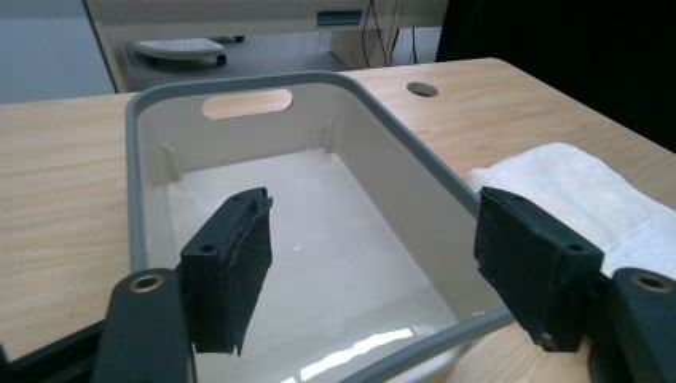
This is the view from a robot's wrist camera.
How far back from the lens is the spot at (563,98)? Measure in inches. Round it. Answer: About 22 in.
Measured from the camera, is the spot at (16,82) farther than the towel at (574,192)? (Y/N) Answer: Y.
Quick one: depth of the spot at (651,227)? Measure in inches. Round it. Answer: 11 in or so.
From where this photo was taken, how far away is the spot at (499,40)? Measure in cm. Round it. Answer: Close to 130 cm.
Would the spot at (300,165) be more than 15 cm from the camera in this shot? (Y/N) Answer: Y.
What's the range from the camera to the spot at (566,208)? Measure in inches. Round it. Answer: Approximately 11 in.
